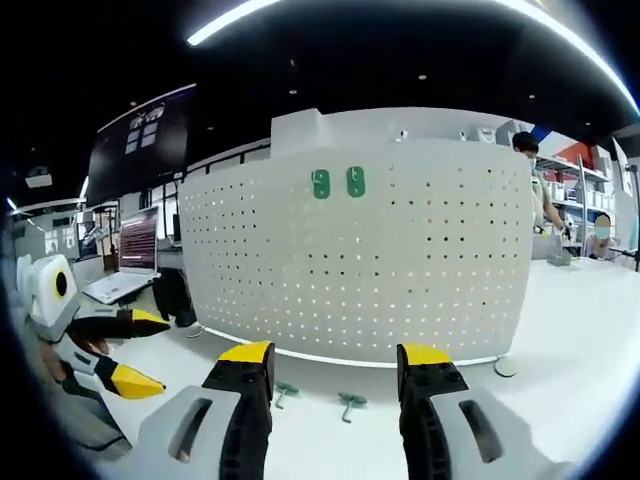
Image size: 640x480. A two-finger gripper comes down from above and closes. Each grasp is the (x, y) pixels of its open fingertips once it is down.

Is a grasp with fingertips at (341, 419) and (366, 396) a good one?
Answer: Yes

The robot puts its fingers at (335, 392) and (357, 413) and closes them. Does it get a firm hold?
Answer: Yes

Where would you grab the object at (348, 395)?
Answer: [[337, 388], [360, 415]]

